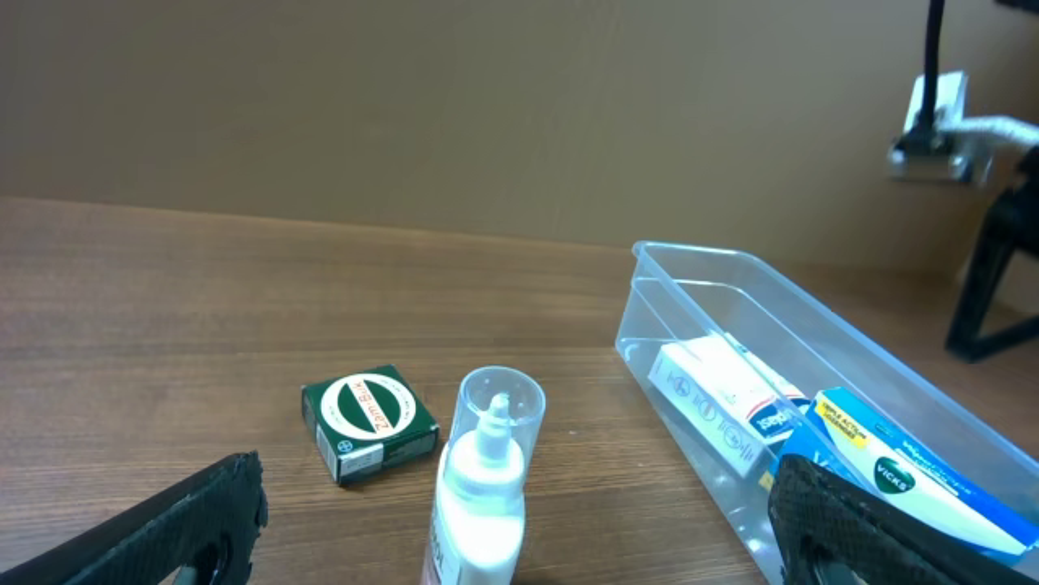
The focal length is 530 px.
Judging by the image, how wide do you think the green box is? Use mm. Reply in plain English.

My estimate is 65 mm.

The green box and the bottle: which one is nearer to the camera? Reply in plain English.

The bottle is the nearer one.

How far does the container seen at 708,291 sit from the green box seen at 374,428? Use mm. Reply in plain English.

My estimate is 326 mm.

